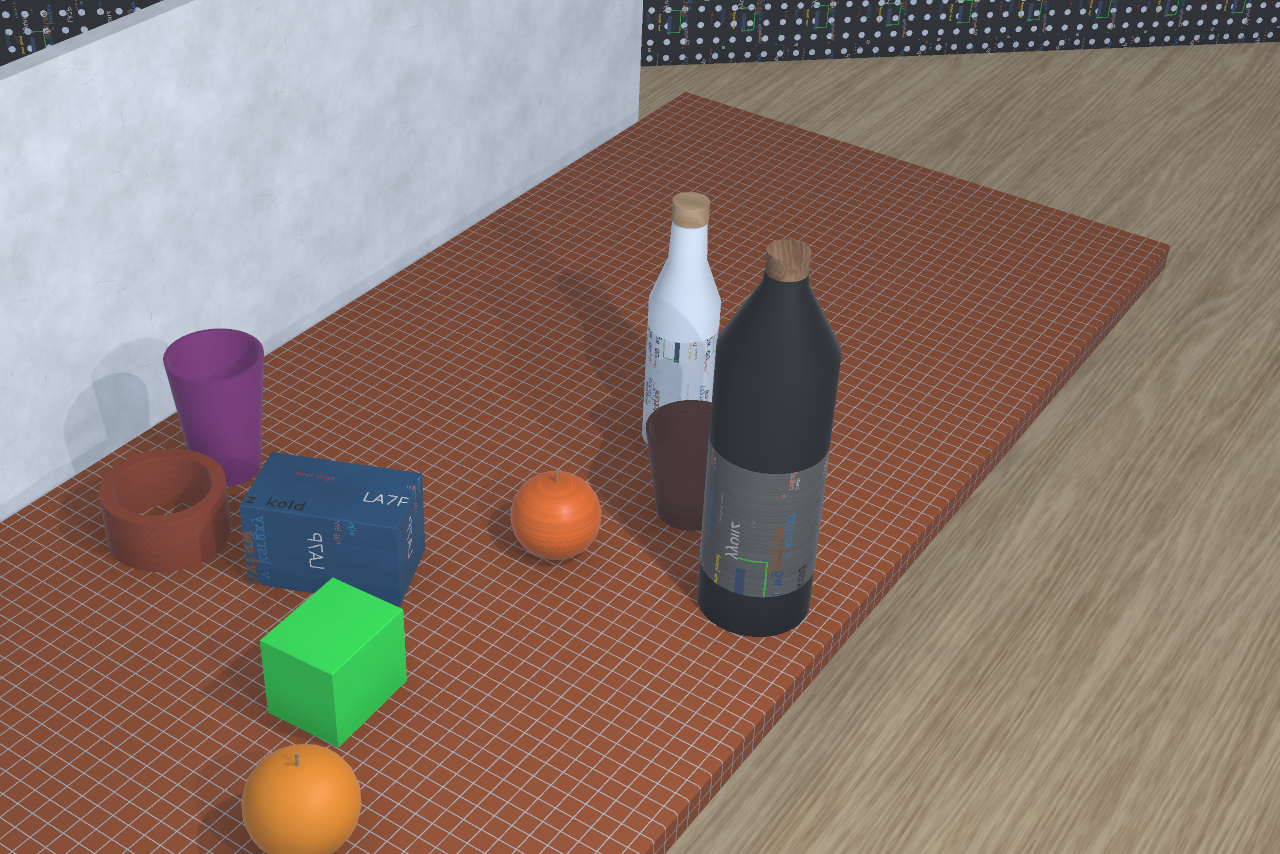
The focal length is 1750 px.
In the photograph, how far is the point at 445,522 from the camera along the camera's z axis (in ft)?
4.66

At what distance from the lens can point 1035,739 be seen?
2.12m

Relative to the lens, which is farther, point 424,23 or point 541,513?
point 424,23

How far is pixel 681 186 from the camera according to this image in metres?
1.91

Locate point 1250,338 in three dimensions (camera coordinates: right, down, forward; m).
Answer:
(1.006, -0.146, 2.882)

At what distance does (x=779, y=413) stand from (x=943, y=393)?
438 millimetres

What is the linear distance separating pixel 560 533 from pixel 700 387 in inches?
8.00

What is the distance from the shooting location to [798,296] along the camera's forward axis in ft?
3.88

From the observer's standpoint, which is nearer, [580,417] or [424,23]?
[580,417]

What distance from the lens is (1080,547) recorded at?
242.0cm

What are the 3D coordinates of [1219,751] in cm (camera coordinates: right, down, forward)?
(70.0, 39.2, 211.3)

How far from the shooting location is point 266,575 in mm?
1341

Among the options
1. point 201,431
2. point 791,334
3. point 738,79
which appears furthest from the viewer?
point 738,79

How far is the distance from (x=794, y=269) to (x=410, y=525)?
0.37 meters

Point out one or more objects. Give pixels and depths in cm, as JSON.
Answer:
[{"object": "cup", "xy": [676, 469], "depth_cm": 138.0}, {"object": "bottle", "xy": [768, 452], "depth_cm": 122.3}]

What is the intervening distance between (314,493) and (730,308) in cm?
53.7

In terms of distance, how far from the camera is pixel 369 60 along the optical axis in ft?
5.57

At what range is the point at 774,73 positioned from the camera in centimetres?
365.9
